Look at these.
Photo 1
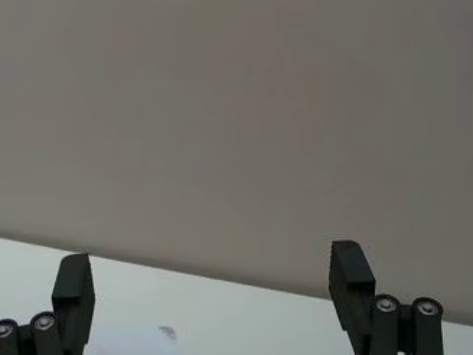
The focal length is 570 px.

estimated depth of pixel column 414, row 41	36.7 cm
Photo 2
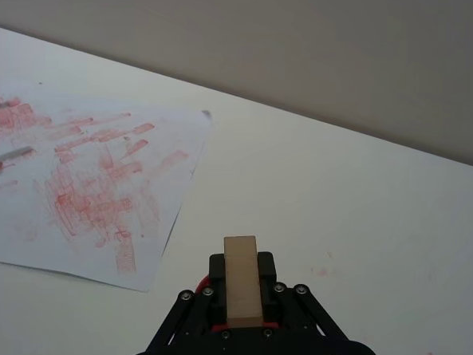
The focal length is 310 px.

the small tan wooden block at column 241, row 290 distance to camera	14.7 cm
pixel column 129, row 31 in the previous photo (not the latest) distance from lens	39.2 cm
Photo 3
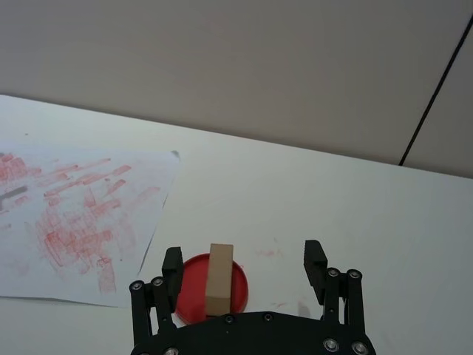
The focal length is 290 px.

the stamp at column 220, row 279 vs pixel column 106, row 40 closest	the stamp at column 220, row 279
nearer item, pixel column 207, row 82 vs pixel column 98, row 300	pixel column 98, row 300
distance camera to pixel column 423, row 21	31.0 cm
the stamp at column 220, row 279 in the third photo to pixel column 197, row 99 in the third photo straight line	27.3 cm
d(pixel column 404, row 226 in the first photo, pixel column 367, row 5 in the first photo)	17.1 cm
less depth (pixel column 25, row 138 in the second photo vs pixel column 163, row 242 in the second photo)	pixel column 163, row 242 in the second photo
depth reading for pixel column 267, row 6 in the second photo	31.6 cm
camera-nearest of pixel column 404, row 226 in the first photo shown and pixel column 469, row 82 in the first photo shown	pixel column 469, row 82 in the first photo shown
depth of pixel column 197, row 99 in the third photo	41.4 cm
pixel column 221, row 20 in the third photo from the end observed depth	37.9 cm
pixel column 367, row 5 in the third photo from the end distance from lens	36.1 cm
